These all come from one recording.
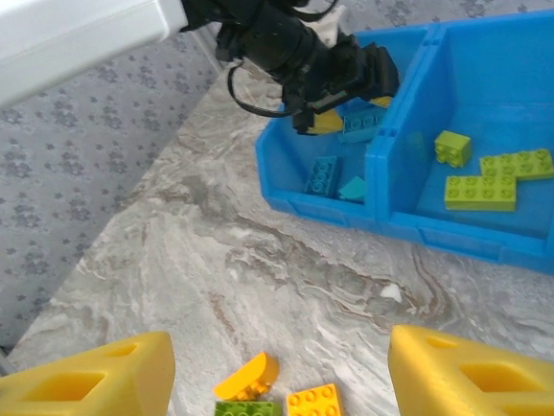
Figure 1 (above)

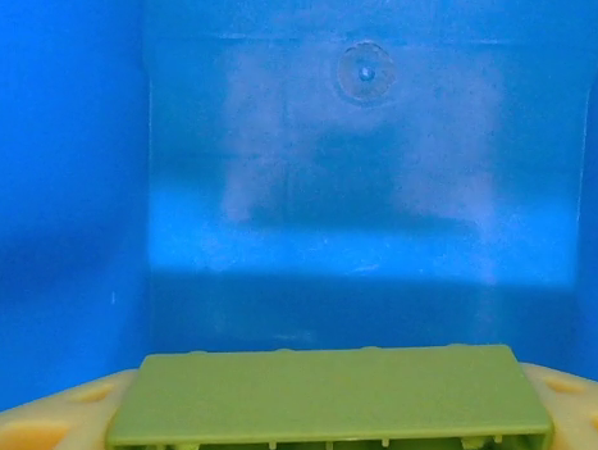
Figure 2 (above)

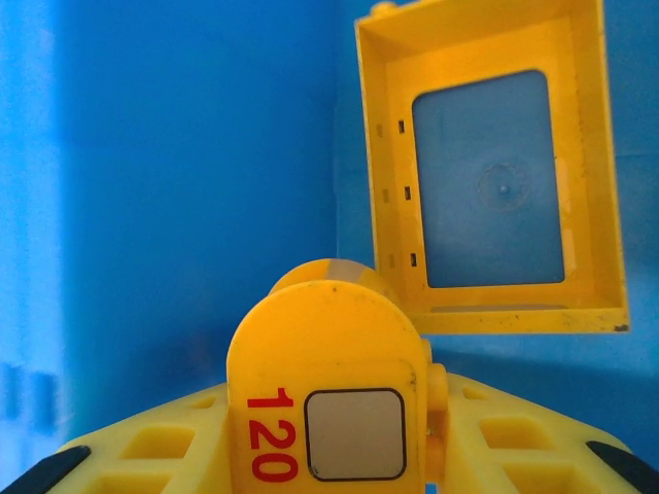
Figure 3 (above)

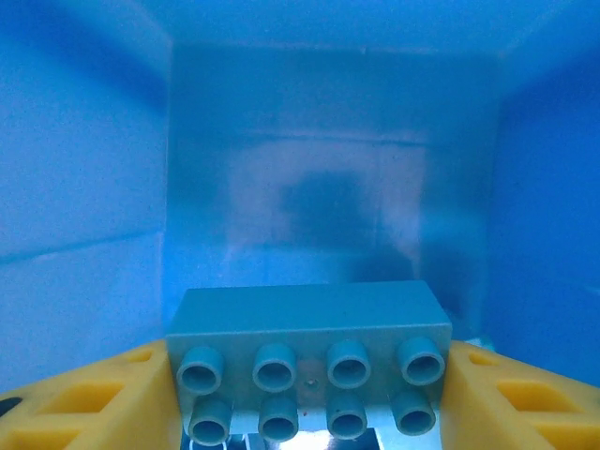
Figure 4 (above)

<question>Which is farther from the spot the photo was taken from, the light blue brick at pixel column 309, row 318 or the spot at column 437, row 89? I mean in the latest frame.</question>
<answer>spot at column 437, row 89</answer>
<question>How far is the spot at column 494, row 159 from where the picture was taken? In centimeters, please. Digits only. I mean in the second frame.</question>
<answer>13.9</answer>
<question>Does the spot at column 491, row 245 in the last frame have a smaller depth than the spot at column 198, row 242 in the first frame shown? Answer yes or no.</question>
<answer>Yes.</answer>
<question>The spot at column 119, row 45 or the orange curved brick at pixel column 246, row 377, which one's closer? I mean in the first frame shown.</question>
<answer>spot at column 119, row 45</answer>
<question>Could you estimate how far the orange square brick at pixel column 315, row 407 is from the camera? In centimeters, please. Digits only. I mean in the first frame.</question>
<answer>33.1</answer>
